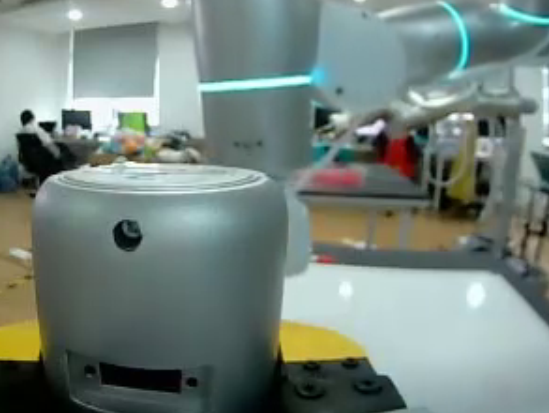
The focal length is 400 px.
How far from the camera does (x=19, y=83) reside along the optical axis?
443.7cm

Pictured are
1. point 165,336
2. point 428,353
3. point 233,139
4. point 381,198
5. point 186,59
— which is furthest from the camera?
point 186,59

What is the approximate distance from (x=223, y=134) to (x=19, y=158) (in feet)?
17.35

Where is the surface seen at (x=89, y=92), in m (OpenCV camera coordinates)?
(-2.533, -1.561, 4.892)

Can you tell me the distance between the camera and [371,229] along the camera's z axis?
2.87 metres

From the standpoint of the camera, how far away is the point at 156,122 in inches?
194.63

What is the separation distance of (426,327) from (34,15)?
17.985 feet

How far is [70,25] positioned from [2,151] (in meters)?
2.08

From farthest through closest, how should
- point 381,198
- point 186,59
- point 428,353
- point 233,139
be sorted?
point 186,59 → point 381,198 → point 428,353 → point 233,139

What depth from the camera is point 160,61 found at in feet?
15.65

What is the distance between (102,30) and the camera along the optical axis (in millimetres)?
4733

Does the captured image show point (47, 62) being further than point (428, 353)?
Yes

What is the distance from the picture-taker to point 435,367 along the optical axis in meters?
0.44

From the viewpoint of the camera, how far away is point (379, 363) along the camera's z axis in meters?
0.46

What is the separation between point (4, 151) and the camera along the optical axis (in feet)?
14.43

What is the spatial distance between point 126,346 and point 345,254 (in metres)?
0.81

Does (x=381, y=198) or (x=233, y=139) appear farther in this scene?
(x=381, y=198)

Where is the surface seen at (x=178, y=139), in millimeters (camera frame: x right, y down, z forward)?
(-1118, -782, 4532)

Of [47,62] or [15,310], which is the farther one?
[47,62]

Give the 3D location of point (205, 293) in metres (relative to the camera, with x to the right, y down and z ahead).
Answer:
(-0.012, 0.016, 0.069)

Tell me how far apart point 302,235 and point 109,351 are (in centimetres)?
31.0

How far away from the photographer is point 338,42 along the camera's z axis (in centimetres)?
33.2

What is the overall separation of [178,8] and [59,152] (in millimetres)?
2463
